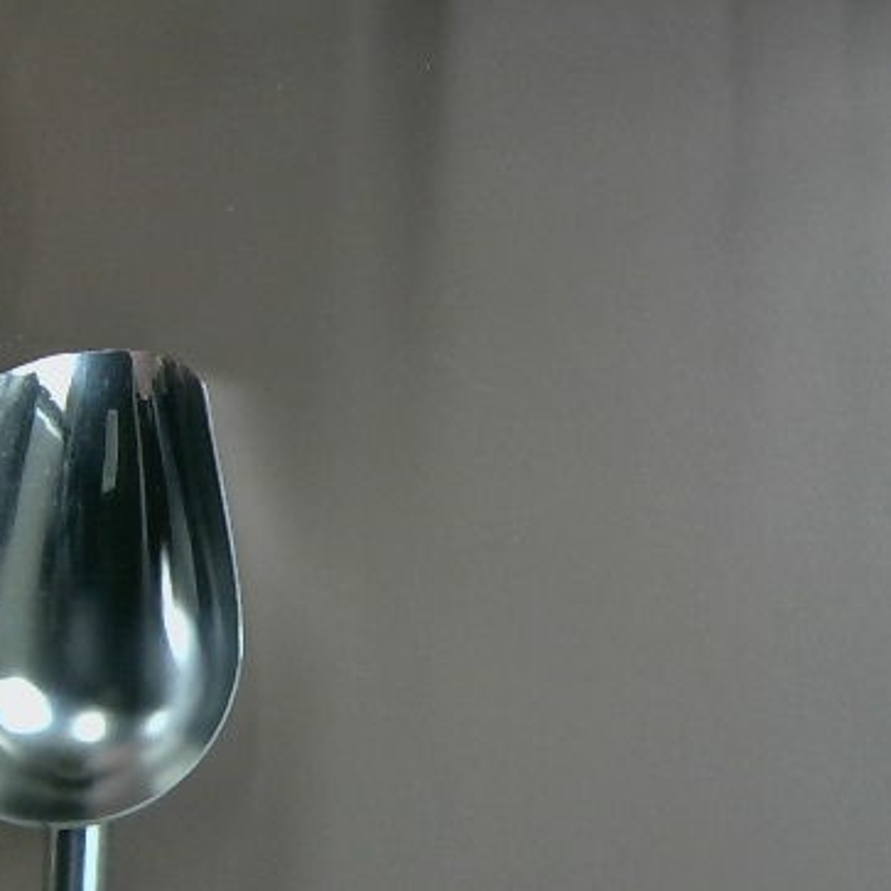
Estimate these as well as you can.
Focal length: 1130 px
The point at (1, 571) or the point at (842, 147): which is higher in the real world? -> The point at (1, 571).
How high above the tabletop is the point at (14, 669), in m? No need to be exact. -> About 0.03 metres.
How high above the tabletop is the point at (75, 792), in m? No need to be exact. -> About 0.04 metres.
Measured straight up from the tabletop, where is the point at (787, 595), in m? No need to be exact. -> About 0.00 metres.
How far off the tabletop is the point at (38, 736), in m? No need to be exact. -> About 0.03 metres.
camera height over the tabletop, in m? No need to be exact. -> About 0.39 metres.
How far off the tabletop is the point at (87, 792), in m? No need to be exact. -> About 0.04 metres.
